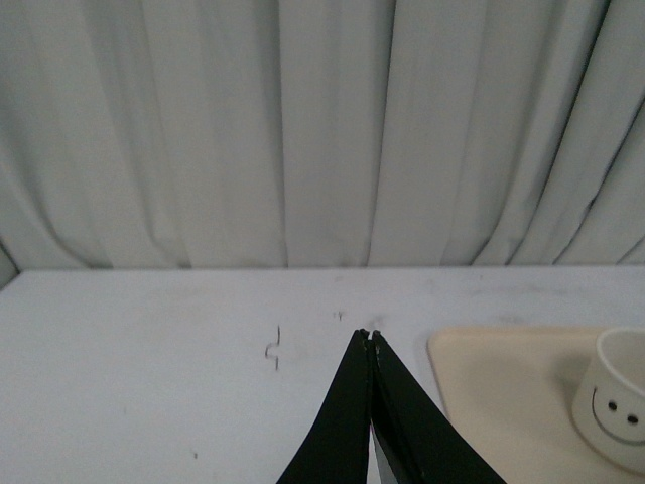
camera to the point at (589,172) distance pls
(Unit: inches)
~19.6 in
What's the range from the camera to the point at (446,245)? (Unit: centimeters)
~58.2 cm
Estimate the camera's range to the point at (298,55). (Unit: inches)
~16.5 in
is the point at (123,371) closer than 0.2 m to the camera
No
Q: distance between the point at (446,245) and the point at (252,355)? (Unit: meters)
~0.315 m
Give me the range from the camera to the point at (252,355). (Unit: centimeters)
~45.4 cm
